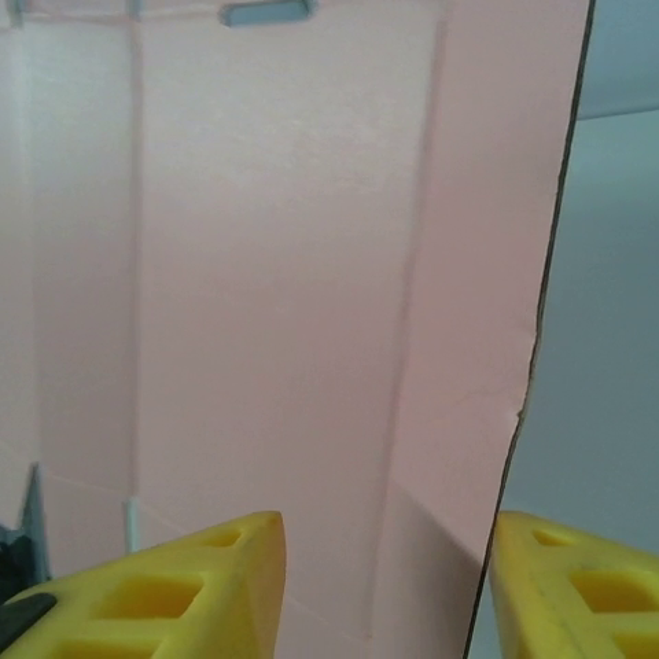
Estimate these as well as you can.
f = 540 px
### Determine the axial distance between the fingertips and the paper box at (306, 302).
[A] 4.8 centimeters
[B] 6.9 centimeters
[C] 13.8 centimeters
[D] 9.7 centimeters
A

### Which vertical way does the arm shift, in its camera's picture, to aim straight at the paper box?
[A] down
[B] up
B

### Should you shift left or right to be lined up with the paper box?
[A] left
[B] right
A

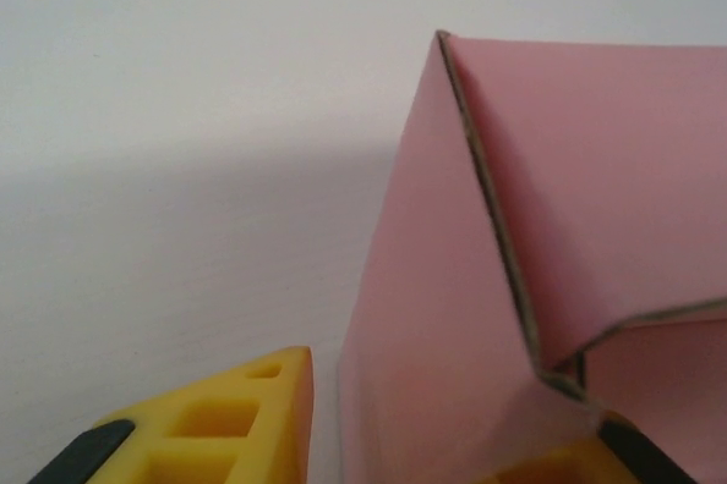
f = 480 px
### Which vertical way does the arm shift, in its camera's picture, to aim straight at the paper box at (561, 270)?
[A] up
[B] down
A

### Should you shift left or right to be lined up with the paper box?
[A] right
[B] left
A

